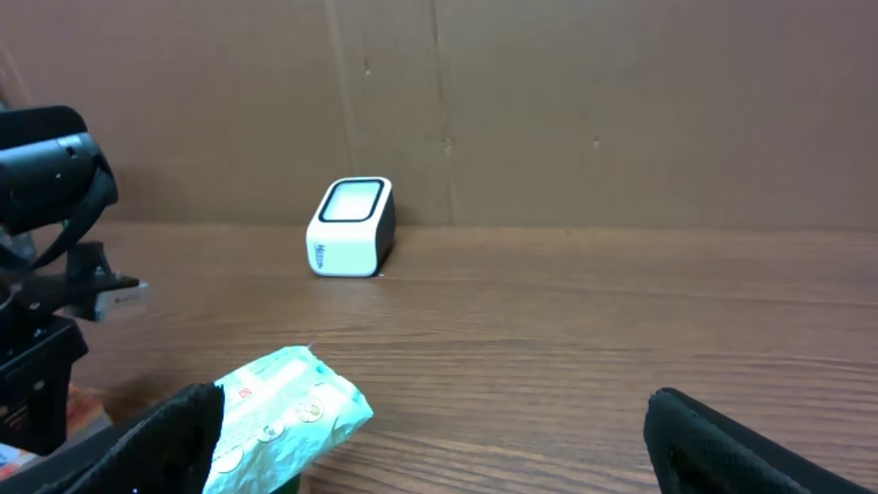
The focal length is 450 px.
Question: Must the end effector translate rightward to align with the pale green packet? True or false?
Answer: False

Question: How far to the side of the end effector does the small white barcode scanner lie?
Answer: Left 10.2 cm

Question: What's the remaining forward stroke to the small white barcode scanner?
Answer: 40.0 cm

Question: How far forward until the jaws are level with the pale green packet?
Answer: 9.2 cm

